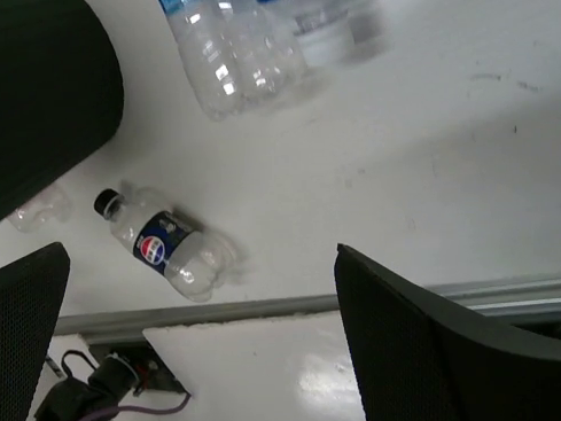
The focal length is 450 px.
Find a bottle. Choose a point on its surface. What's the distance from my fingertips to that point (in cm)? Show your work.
Where the fingertips would meet: pixel (200, 249), depth ~ 14.9 cm
Bottle: pixel (192, 258), depth ~ 42.5 cm
Ahead = object depth - fingertip depth = 42.5 - 14.9 = 27.6 cm
Right of the fingertips ~ -2.0 cm
Down from the fingertips ~ 3.9 cm
Total distance = sqrt(ahead**2 + right**2 + down**2) = sqrt(27.6**2 + (-2.0)**2 + 3.9**2) = 27.9 cm
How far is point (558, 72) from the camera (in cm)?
23.7
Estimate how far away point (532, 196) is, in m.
0.275
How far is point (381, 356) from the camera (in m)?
0.107
